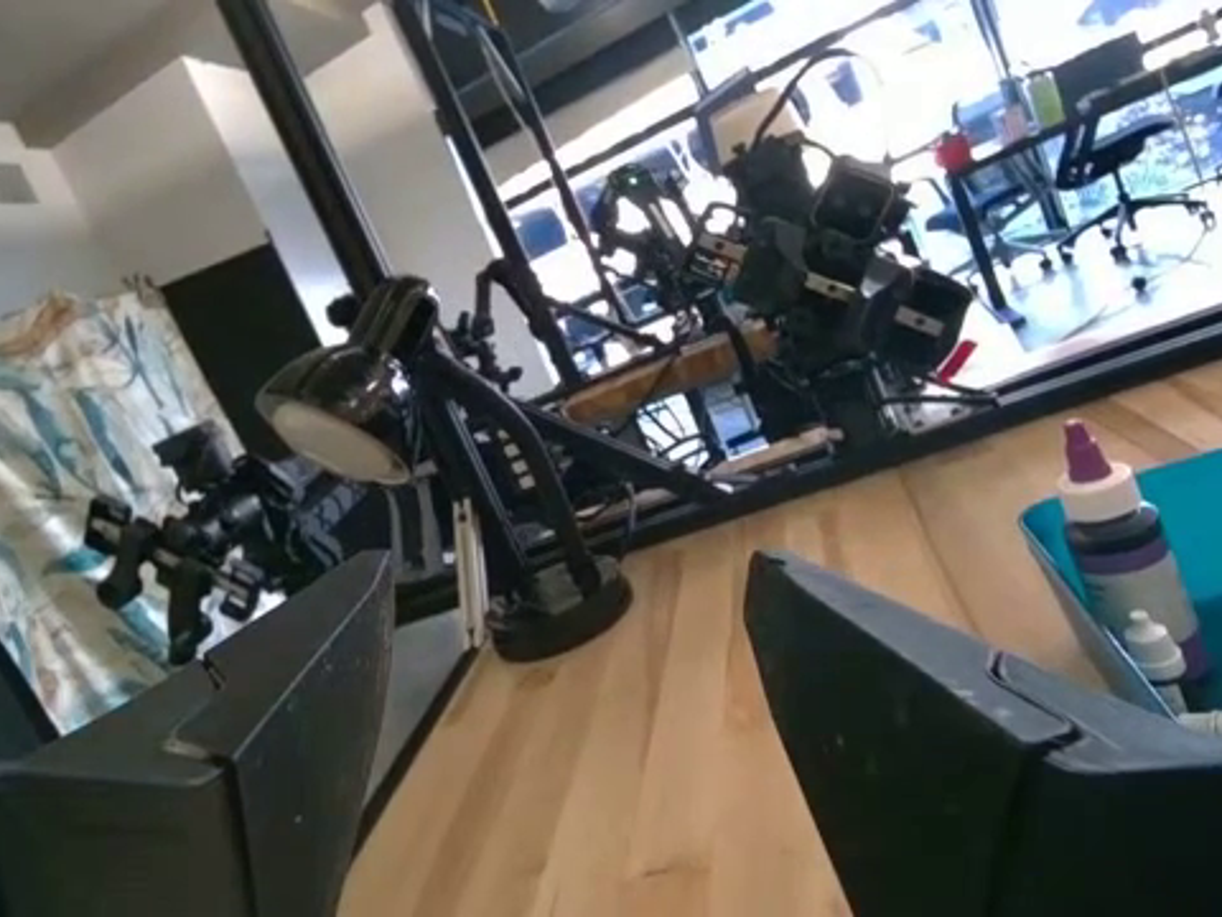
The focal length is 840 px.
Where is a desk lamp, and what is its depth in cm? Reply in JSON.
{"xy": [370, 398], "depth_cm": 62.9}
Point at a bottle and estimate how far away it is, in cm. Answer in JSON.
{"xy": [1116, 531], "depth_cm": 33.6}
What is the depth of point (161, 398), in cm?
331.5
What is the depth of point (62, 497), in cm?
277.4
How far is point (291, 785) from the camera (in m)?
0.07
